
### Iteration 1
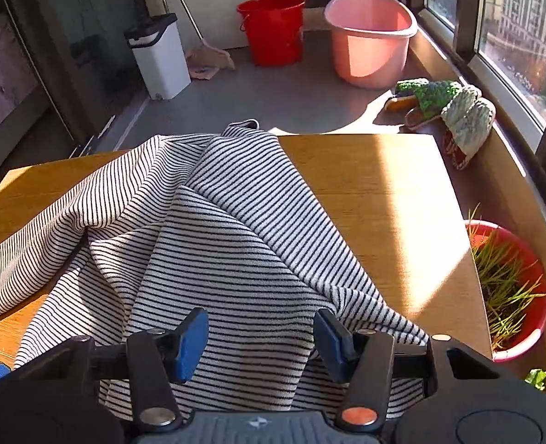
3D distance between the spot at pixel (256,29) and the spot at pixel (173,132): 1.9 feet.
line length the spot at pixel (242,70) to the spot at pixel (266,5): 1.2 feet.
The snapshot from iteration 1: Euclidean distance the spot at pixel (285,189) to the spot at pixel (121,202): 0.4 feet.

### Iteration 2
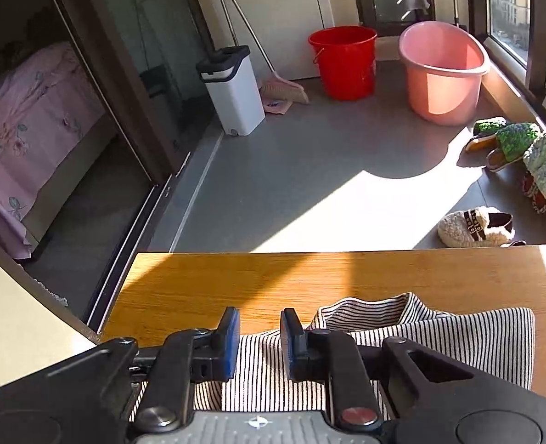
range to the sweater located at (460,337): 0.8 feet.
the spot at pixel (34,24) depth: 4.1 feet.
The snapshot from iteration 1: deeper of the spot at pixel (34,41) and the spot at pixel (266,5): The spot at pixel (266,5).
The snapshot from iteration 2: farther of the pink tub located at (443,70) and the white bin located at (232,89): The white bin.
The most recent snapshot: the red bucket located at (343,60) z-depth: 4.6 feet.
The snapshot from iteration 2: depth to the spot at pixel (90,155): 5.2 feet.
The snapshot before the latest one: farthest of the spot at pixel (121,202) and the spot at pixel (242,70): The spot at pixel (242,70).
